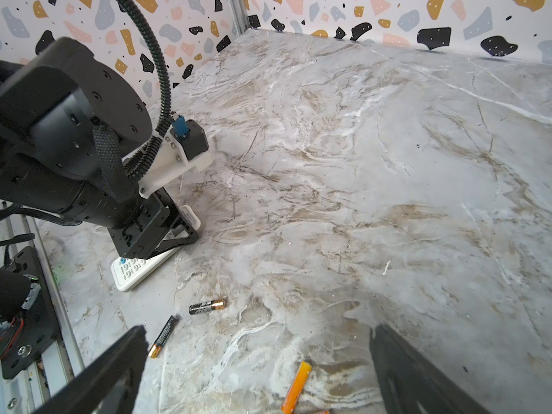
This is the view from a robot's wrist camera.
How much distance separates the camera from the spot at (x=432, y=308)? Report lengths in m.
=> around 0.237 m
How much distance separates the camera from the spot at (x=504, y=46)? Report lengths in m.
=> around 0.420 m
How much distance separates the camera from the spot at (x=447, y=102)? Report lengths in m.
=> around 0.375 m
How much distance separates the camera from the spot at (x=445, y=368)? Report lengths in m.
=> around 0.212 m
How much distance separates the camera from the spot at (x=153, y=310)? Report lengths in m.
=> around 0.287 m
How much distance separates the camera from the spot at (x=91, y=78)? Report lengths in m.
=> around 0.136 m
